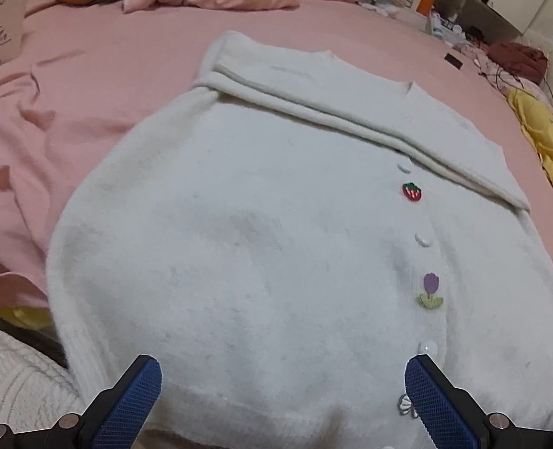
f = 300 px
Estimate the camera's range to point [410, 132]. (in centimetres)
30.7cm
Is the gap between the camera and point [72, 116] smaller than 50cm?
yes
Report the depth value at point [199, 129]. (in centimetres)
23.4cm
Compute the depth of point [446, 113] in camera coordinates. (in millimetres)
421mm
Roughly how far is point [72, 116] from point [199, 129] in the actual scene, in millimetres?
118mm
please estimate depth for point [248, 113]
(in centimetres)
26.5cm
